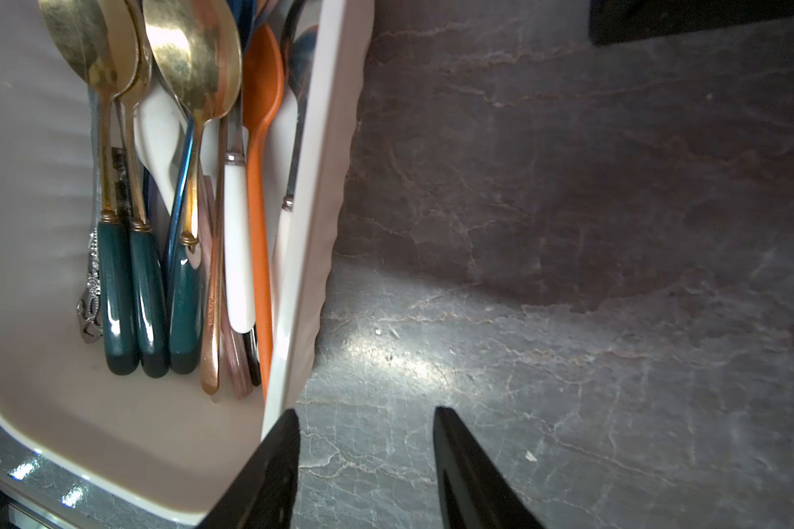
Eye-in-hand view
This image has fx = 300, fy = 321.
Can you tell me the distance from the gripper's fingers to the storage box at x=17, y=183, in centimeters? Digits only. 20
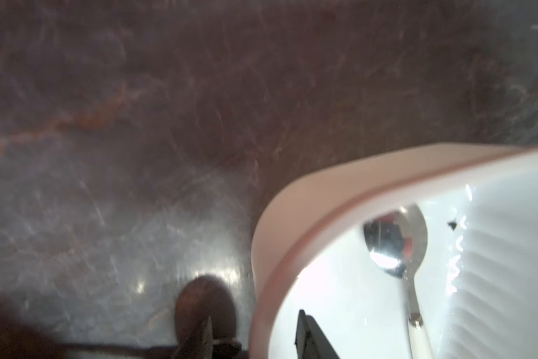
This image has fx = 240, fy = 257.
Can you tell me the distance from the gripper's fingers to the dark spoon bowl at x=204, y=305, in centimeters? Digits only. 6
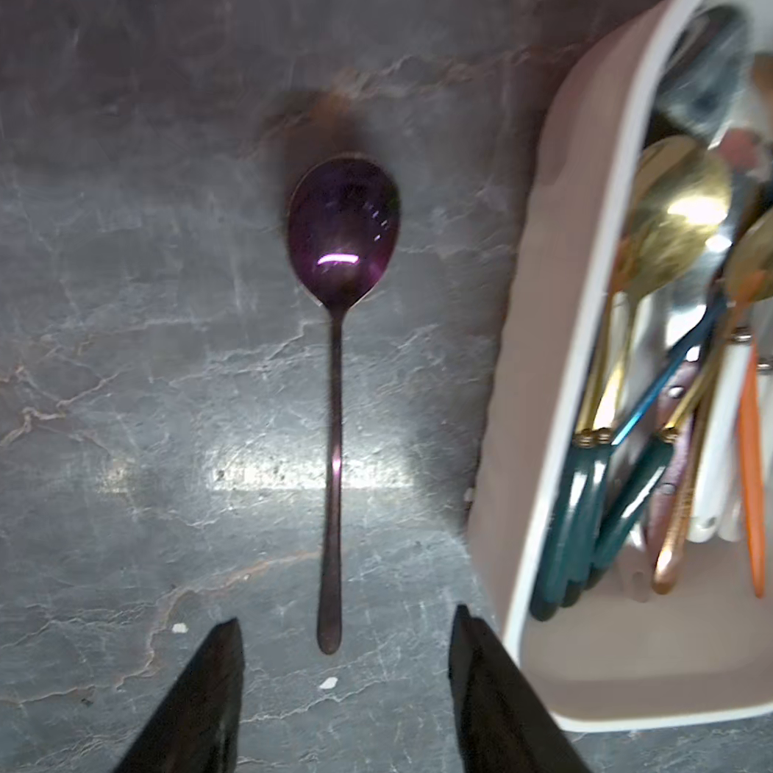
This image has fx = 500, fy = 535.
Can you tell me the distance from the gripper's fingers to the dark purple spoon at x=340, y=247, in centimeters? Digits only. 11
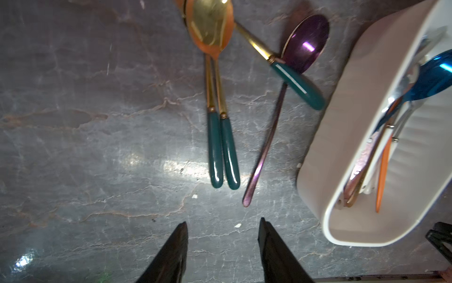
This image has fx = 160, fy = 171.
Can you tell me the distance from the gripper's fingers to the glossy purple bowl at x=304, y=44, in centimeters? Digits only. 16
